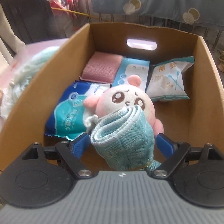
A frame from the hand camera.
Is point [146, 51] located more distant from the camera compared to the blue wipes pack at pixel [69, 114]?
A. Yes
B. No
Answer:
A
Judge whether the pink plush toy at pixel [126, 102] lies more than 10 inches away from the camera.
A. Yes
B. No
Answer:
B
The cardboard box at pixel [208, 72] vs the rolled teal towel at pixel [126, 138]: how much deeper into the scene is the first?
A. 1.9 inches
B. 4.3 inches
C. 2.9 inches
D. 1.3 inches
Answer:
A
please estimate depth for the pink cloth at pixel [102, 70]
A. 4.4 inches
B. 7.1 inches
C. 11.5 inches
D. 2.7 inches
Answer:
C
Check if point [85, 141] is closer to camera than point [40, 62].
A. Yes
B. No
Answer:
A
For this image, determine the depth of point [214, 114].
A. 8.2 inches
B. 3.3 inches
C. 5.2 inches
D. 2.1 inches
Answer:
C
